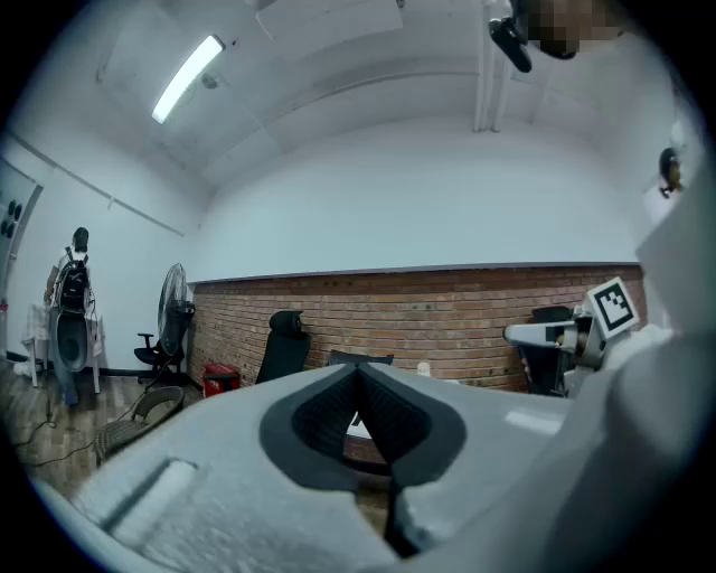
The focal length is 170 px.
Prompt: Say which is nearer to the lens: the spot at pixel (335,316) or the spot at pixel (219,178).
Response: The spot at pixel (335,316)

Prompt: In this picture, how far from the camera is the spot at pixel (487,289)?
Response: Around 91.0 cm

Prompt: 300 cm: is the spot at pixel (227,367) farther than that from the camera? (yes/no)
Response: No

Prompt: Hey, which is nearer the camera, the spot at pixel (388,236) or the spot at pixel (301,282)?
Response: The spot at pixel (388,236)

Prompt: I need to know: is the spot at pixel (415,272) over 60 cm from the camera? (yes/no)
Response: Yes

